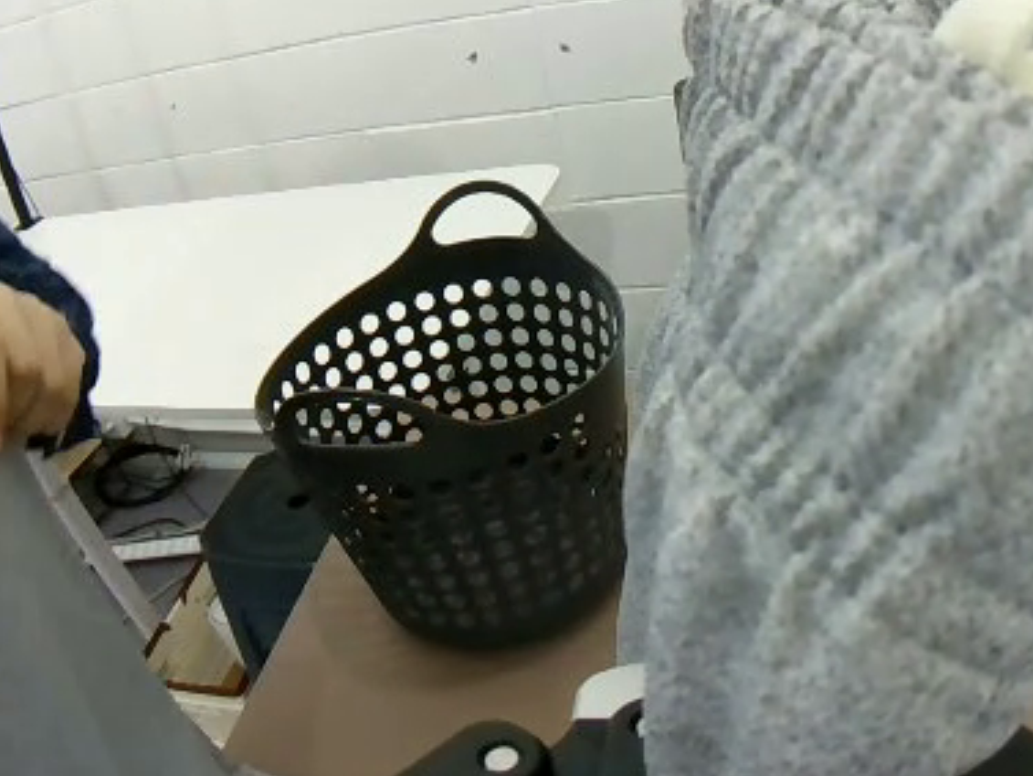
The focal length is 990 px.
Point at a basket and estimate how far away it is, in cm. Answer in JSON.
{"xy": [491, 481], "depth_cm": 54.1}
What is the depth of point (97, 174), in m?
1.98
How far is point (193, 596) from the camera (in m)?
1.70
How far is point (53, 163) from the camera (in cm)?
198.7
